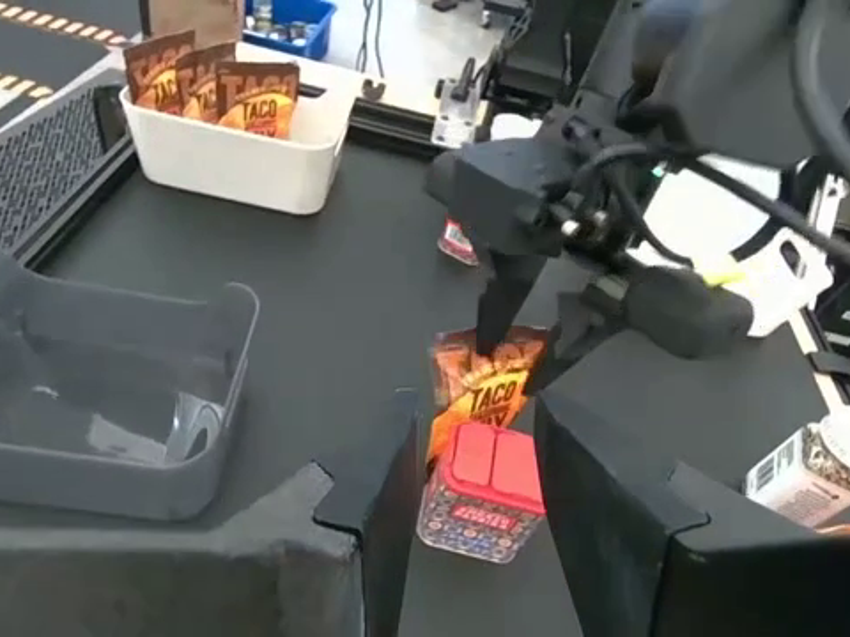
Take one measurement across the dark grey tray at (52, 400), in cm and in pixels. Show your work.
Physical size ~ 14.2 cm
Edges: (26, 502), (63, 282)
Size in pixels = sqrt((63 - 26)**2 + (502 - 282)**2) = 223 px
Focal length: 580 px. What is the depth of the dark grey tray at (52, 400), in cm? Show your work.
Distance = focal length * physical size / size in pixels = 580 * 14.2 / 223 = 36.9 cm
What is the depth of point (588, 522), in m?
0.08
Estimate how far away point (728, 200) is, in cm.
59.9
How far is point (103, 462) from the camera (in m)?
0.28
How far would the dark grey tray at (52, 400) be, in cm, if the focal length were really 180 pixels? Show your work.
Distance = focal length * physical size / size in pixels = 180 * 14.2 / 223 = 11.5 cm
